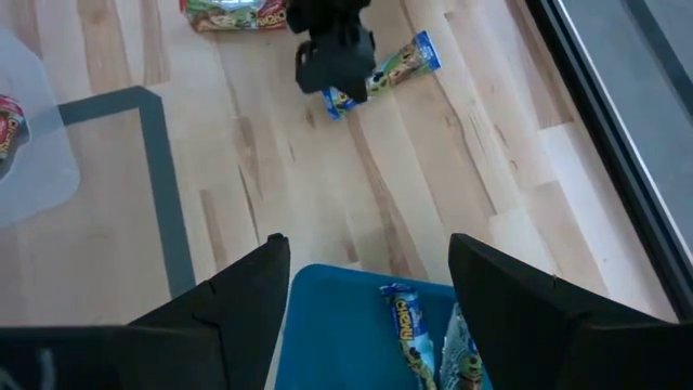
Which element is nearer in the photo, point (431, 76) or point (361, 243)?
point (361, 243)

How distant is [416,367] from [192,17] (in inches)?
16.03

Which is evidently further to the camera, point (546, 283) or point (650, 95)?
point (650, 95)

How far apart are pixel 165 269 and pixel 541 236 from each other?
0.366 metres

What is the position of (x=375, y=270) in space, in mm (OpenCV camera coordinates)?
(30, 73, 336)

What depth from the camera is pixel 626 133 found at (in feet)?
1.148

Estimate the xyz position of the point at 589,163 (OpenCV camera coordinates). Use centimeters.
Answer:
(25.4, -3.2, 36.1)

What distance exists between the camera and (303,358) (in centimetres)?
31.7

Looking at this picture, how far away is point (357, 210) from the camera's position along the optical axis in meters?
0.348

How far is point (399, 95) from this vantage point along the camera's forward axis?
1.232 ft

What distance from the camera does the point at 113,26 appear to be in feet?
1.278

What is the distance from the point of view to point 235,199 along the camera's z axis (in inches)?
13.74

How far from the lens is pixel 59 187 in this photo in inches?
13.72

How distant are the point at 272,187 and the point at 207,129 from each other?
0.307 feet

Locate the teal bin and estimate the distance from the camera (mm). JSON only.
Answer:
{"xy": [325, 336], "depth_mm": 321}

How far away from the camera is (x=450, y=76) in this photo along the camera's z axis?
1.250ft

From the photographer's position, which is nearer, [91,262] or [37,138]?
[91,262]

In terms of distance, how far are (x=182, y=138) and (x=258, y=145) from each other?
0.260 feet
